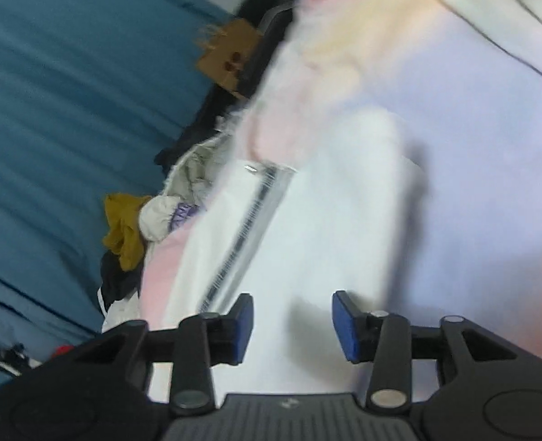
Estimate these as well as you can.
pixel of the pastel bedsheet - (x=512, y=144)
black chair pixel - no black chair in view
